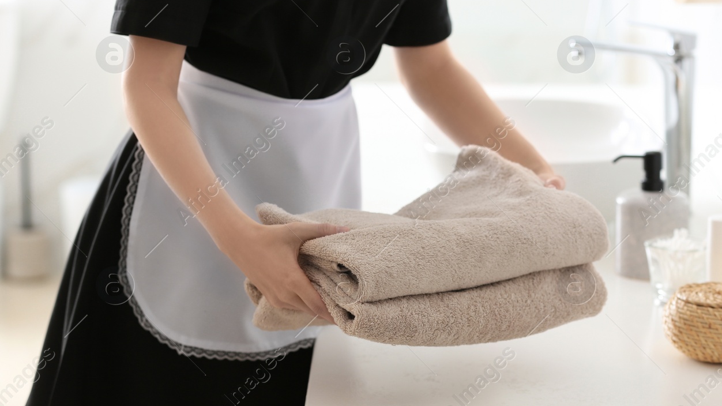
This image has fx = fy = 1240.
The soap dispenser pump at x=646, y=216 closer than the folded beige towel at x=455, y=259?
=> no
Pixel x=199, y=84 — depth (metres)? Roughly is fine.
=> Looks like 1.42 metres.
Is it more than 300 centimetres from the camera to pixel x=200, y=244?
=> no
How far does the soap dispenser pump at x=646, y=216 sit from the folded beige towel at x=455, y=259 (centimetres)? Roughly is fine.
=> Just about 47 centimetres.
